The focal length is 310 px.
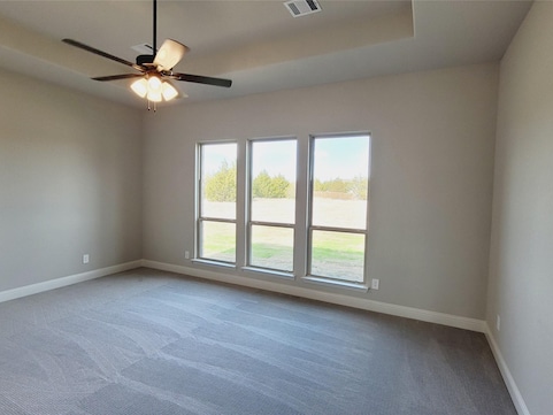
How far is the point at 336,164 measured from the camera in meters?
4.00

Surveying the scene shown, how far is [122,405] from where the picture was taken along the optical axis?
6.95ft

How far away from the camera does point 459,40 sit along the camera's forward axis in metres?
2.66

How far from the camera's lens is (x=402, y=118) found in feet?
11.4

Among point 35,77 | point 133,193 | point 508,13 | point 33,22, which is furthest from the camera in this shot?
point 133,193

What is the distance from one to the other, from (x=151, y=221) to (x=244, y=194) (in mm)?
2045

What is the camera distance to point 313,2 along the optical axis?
2.61 metres

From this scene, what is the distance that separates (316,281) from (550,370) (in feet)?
8.65

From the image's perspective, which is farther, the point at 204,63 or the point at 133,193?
the point at 133,193

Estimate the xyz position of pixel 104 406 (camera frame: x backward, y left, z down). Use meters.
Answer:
(-2.11, 1.15, 1.33)

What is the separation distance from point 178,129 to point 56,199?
79.7 inches

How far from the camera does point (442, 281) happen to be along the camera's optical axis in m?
3.33

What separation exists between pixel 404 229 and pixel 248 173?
234 centimetres

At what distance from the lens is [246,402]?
2.13 m

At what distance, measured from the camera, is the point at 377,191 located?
3648mm

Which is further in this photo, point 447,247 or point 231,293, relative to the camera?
point 231,293

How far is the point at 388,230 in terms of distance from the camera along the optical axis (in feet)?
11.8

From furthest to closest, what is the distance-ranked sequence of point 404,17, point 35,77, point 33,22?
point 35,77 → point 33,22 → point 404,17

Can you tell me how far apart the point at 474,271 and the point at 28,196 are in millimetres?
5502

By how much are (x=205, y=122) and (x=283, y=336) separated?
343 cm

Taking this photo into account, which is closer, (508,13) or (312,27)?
(508,13)

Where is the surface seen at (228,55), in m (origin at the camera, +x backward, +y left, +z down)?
(-3.66, 0.56, -1.79)

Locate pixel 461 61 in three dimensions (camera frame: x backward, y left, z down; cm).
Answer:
(-304, -189, -148)
